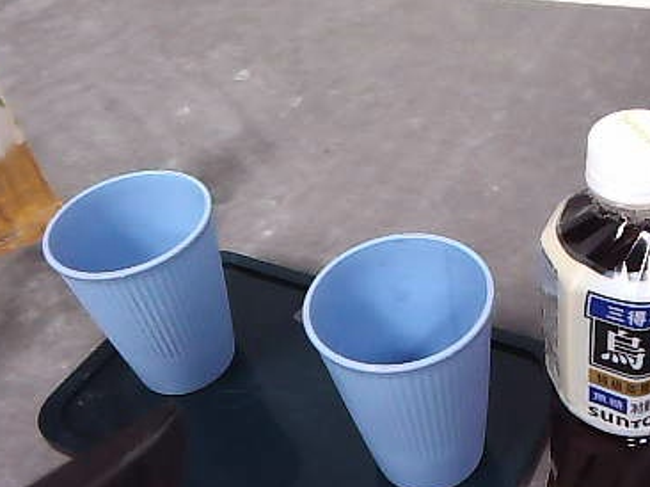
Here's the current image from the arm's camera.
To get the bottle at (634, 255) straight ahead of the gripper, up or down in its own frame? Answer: down
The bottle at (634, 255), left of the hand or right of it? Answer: right
